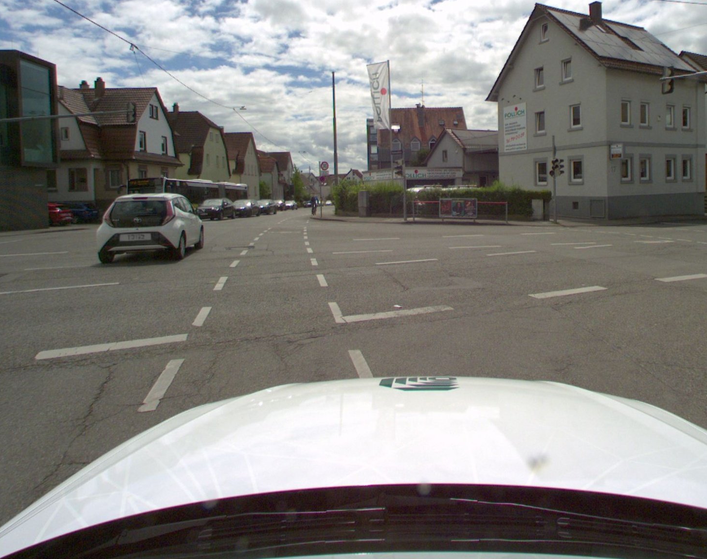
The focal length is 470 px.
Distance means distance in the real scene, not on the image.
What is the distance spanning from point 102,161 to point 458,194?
28.6m

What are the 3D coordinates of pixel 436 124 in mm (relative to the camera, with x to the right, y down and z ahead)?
(11438, -20617, 60938)

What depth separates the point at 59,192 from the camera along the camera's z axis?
122ft

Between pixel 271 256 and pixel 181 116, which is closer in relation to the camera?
pixel 271 256

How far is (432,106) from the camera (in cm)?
6285

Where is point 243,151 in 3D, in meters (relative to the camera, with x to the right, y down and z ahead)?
(-15.07, -17.82, 66.43)

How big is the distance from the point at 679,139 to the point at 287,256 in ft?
87.3

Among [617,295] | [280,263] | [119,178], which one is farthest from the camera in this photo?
[119,178]

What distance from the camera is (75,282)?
8.14 m

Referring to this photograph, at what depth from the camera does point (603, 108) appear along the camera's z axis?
22.9 m

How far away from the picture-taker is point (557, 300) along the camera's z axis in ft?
22.1

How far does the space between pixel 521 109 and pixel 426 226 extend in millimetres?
13879

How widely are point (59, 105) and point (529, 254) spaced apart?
37686 millimetres

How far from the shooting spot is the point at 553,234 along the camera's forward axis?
1529 centimetres

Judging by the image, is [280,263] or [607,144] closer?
[280,263]

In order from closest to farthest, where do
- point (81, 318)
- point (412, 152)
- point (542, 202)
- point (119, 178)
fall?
1. point (81, 318)
2. point (542, 202)
3. point (119, 178)
4. point (412, 152)

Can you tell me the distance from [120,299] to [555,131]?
2624cm

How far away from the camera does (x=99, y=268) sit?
9627 mm

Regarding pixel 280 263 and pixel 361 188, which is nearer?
pixel 280 263

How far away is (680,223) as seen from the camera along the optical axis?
21461 mm

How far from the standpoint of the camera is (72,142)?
3635 centimetres

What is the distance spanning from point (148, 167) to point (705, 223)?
40.0m

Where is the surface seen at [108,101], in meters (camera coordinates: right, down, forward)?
(-19.72, -14.42, 39.37)
